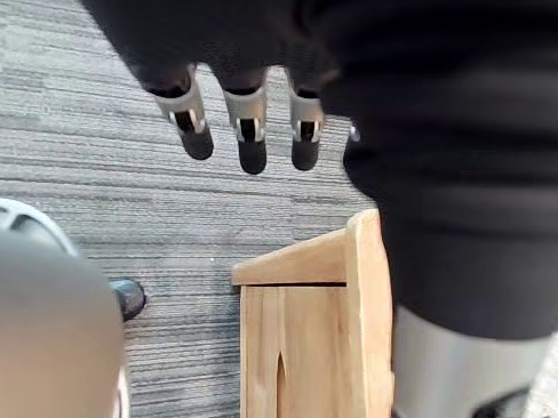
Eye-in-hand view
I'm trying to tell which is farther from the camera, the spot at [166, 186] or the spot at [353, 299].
spot at [166, 186]

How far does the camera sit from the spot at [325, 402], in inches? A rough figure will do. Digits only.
9

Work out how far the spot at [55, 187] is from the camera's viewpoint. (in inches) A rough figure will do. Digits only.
20

